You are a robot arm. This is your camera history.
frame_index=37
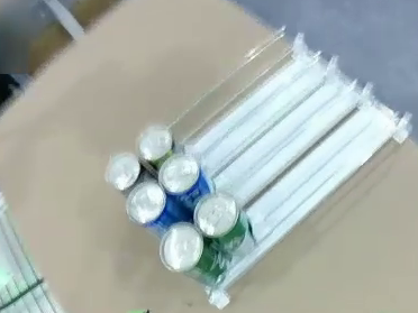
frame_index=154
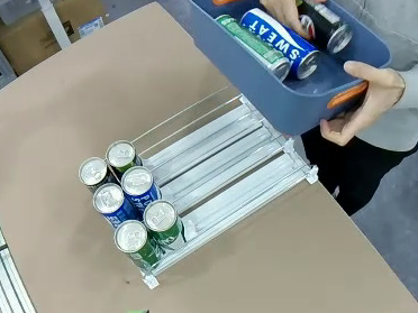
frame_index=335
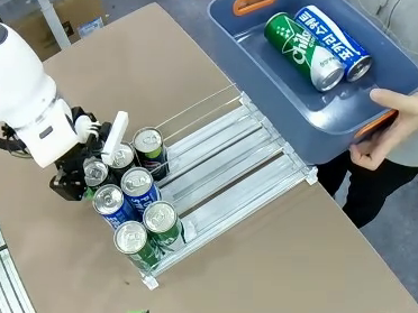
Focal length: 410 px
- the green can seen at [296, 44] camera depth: 23.1 inches
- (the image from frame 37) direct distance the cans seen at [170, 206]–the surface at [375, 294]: 11.6 inches
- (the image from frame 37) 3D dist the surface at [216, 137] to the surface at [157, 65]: 8.4 inches
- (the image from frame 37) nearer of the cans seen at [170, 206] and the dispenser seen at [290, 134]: the cans
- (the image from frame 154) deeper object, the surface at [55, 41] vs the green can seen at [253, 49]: the surface at [55, 41]
